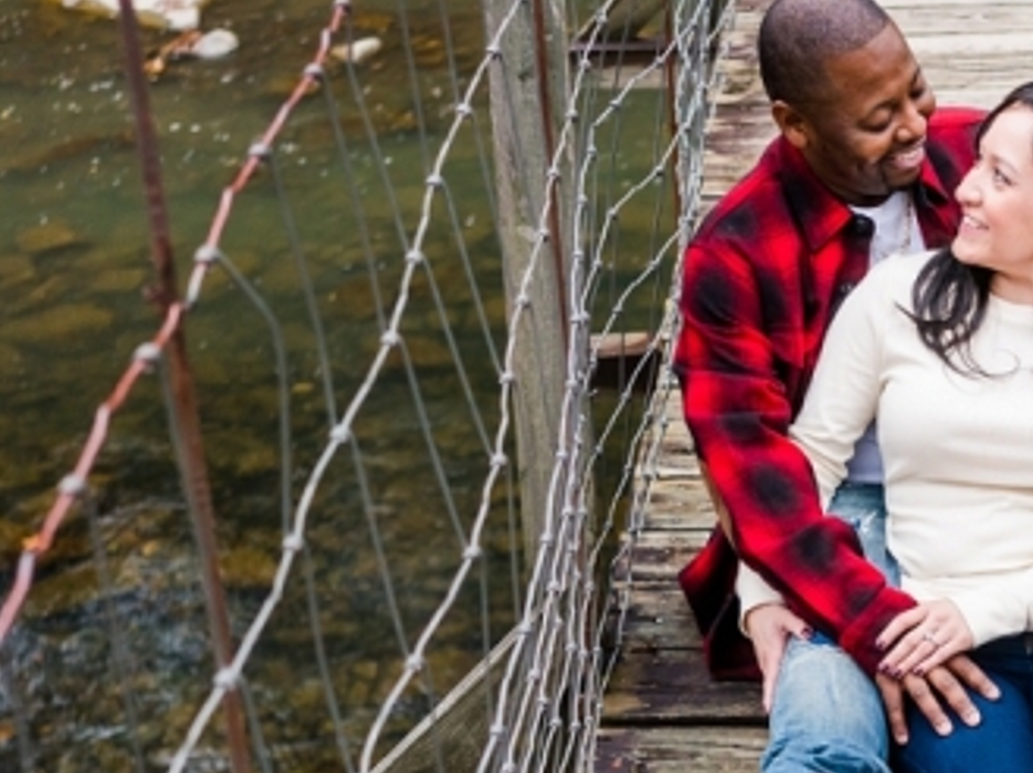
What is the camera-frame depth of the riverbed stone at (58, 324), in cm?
613.3
